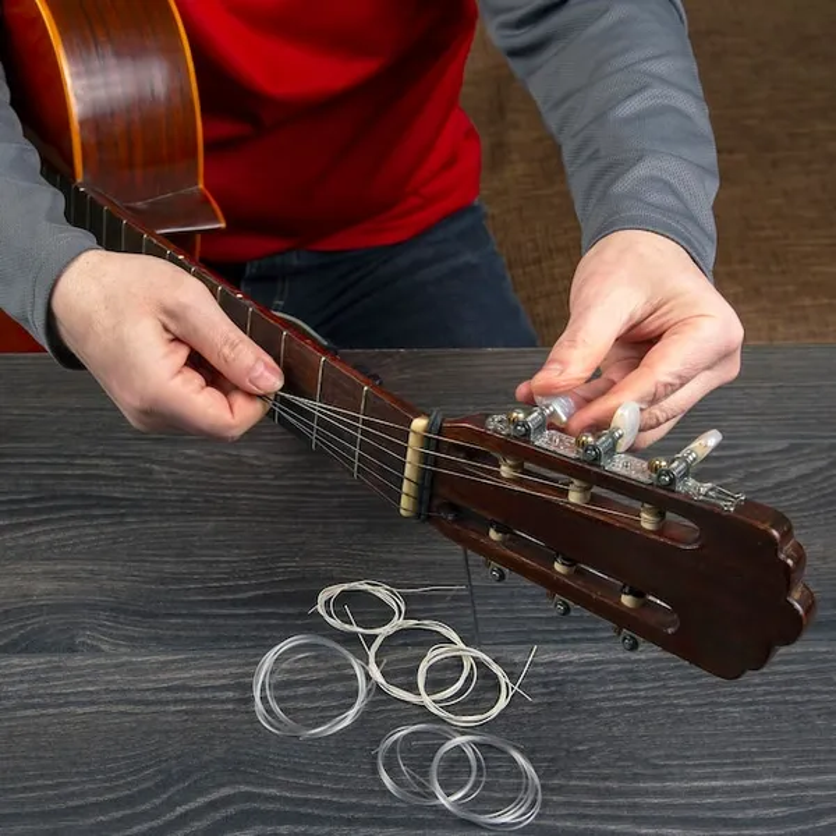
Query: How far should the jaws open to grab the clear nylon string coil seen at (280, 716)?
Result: 6.5 cm.
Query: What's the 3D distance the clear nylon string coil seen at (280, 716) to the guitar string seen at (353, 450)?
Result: 14.6 cm.
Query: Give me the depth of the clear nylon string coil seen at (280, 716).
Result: 92.6 cm.
